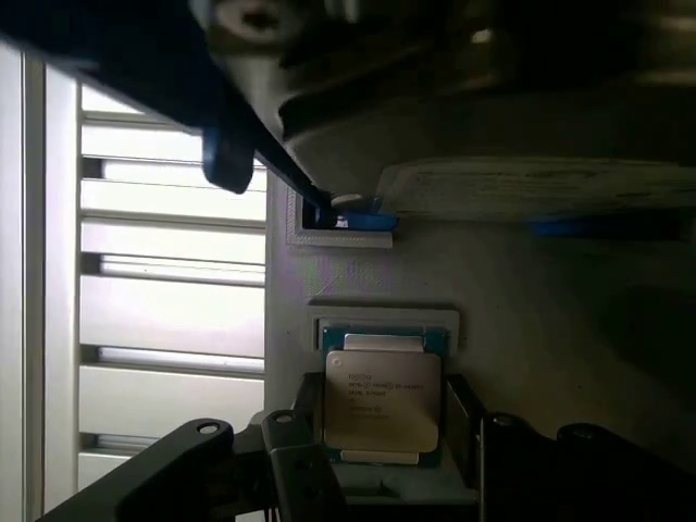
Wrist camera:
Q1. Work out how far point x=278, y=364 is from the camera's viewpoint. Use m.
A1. 0.174 m.

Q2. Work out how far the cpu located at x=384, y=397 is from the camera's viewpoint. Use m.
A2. 0.144 m.

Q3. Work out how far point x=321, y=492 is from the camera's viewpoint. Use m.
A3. 0.073 m.

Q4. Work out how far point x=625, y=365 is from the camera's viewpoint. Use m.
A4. 0.169 m.

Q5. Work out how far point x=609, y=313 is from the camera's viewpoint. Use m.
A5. 0.167 m.

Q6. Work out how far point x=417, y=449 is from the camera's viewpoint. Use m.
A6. 0.144 m.

